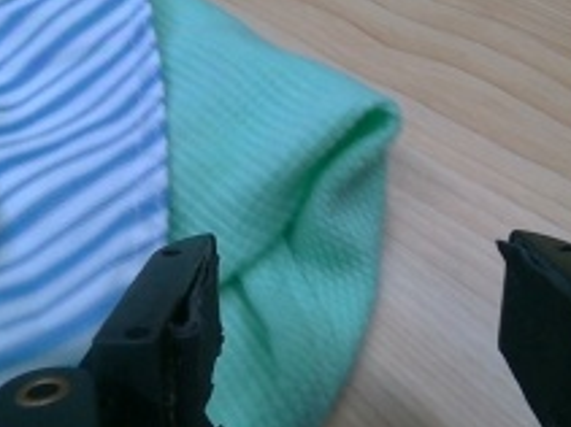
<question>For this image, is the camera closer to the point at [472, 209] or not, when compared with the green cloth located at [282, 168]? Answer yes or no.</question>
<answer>no</answer>
